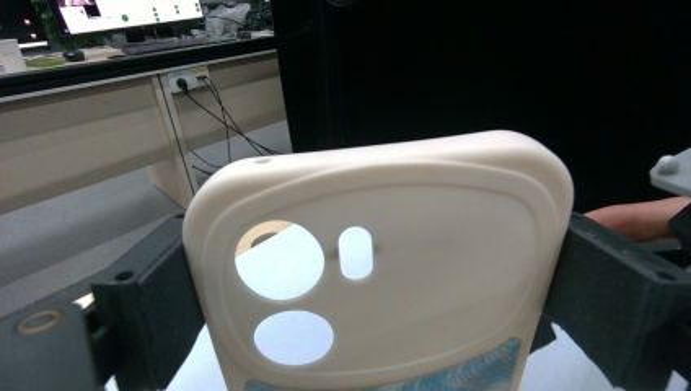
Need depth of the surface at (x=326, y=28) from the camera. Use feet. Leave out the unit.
4.1
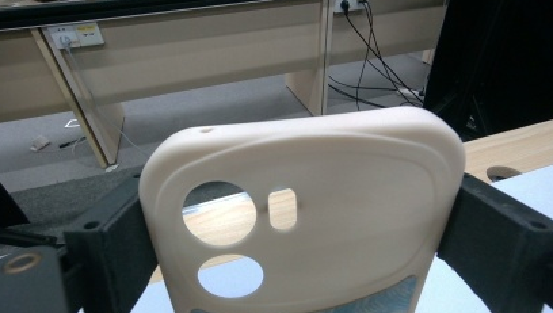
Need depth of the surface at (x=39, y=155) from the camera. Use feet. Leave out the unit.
5.7
